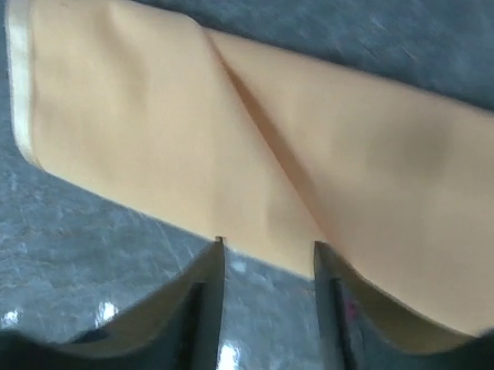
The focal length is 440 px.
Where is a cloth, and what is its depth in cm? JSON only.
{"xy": [485, 219], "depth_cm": 15.6}
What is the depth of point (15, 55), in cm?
17.4
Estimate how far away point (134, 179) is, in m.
0.187
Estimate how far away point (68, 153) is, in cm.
18.7
